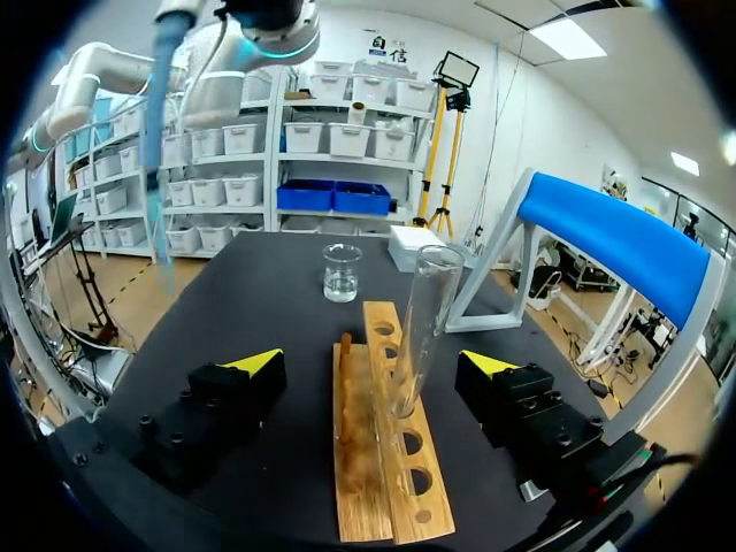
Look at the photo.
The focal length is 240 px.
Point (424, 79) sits 1764 millimetres from the camera.
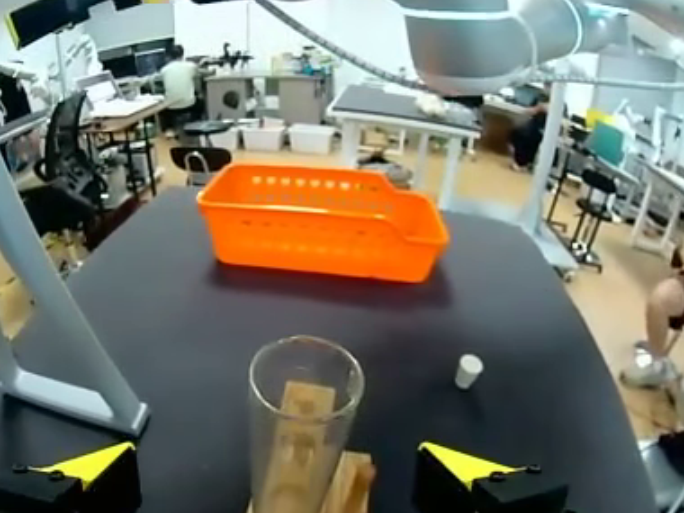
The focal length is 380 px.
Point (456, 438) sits 283 millimetres from the camera.
